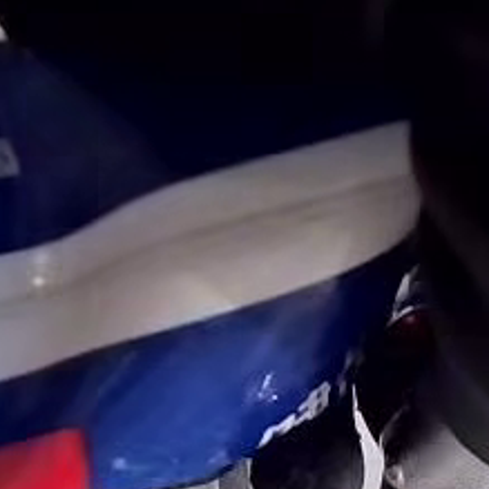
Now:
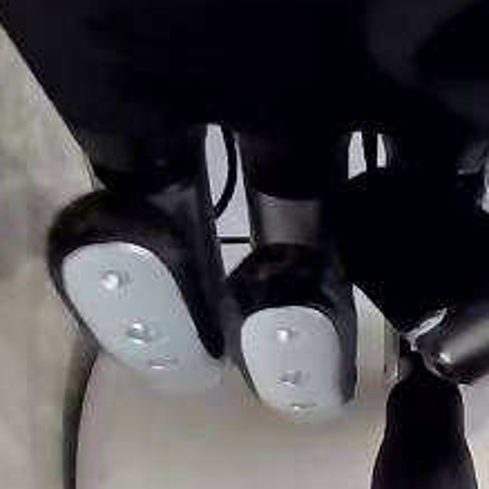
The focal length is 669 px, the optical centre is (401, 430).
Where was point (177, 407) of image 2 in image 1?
out of view
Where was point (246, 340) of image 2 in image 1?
out of view
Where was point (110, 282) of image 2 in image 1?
out of view
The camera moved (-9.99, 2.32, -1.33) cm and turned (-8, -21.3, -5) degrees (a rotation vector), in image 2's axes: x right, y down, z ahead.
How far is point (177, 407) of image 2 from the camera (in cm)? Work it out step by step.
Same point in image 1: out of view, so can't triangulate
Depth ~ 13.1 cm
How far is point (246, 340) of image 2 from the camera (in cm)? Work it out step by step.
Same point in image 1: out of view, so can't triangulate
Depth ~ 9.3 cm
